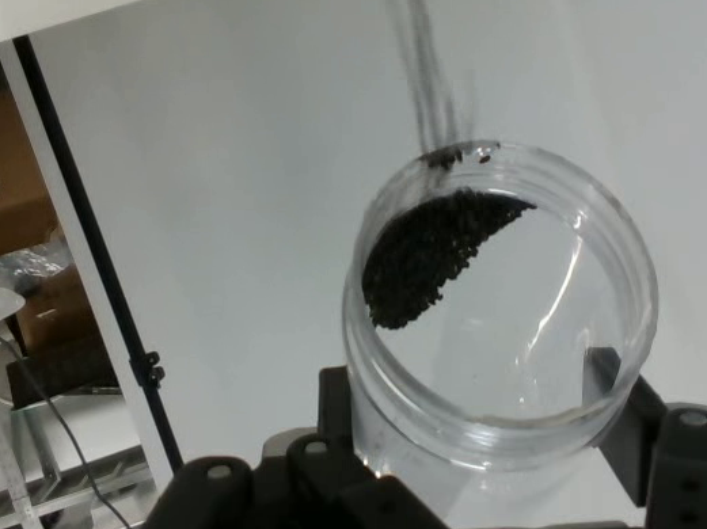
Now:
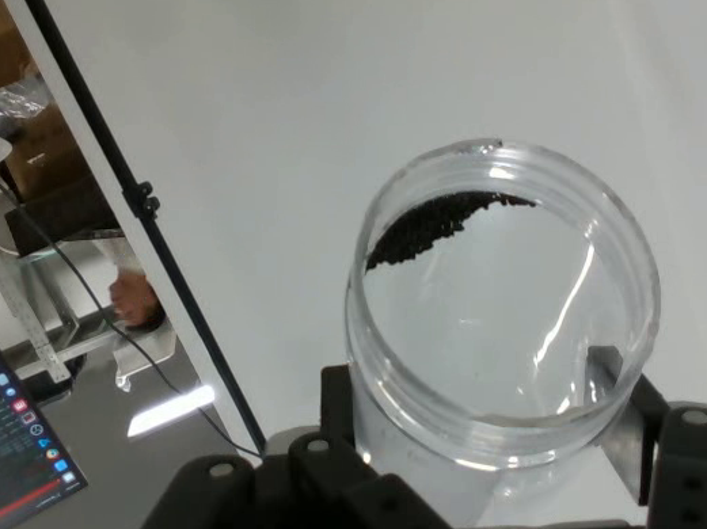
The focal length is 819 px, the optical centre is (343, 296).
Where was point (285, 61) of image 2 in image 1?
[299, 247]
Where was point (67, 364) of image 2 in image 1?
[42, 519]
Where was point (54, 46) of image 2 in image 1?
[84, 220]
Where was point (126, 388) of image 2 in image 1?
out of view
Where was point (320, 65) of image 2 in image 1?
[333, 253]
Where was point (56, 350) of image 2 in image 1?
[33, 503]
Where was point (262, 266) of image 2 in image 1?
[257, 441]
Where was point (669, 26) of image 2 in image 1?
[665, 245]
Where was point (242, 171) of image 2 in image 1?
[247, 345]
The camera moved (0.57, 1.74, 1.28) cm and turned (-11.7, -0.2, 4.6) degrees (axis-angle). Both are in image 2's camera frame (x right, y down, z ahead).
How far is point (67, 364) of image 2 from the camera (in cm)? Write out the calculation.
In image 1: (42, 519)
Lens distortion: small
With the camera's turn undone = (42, 519) rotated by (11.7, 0.2, -4.6) degrees = (68, 369)
Shift in y = 369 - 364 = 5 px, too small to triangulate
Depth by eye ≈ 399.5 cm
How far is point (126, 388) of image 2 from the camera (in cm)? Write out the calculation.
In image 1: out of view, so can't triangulate
Depth by eye ≈ 378.5 cm
